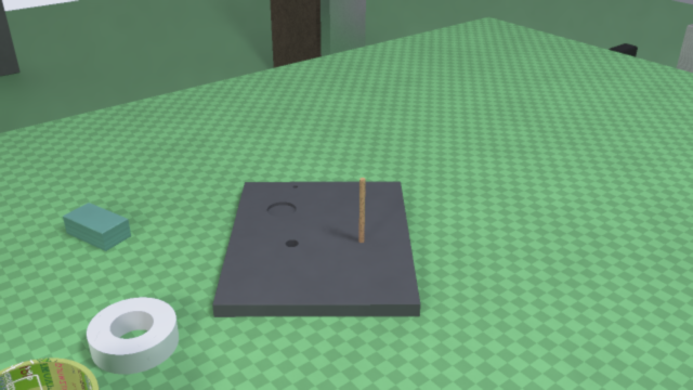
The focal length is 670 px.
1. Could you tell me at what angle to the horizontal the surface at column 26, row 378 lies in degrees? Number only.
89
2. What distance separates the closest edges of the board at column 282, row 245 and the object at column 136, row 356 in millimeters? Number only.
30
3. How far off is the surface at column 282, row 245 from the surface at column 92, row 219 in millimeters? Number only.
184
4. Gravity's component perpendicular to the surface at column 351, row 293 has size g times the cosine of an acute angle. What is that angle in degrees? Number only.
0
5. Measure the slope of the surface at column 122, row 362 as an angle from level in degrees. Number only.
90
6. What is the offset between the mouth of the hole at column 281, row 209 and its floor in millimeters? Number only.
4
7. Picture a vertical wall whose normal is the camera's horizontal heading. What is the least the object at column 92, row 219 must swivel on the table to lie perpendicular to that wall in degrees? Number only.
57
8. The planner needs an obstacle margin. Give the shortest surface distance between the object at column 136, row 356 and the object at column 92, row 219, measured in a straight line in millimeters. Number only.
105
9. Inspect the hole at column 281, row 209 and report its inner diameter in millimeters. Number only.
29
